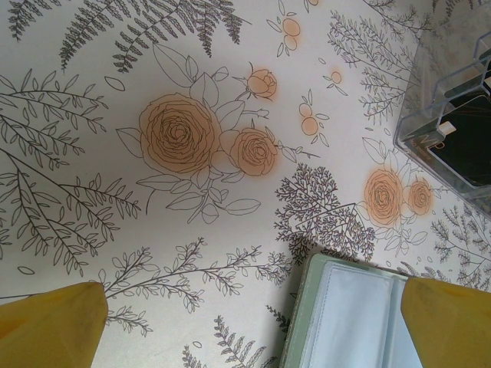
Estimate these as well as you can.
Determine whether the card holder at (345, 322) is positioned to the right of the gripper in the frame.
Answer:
yes
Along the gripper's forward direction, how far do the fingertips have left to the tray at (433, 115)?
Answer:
roughly 0.147 m
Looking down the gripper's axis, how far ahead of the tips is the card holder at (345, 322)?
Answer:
roughly 0.053 m
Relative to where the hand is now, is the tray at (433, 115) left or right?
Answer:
right
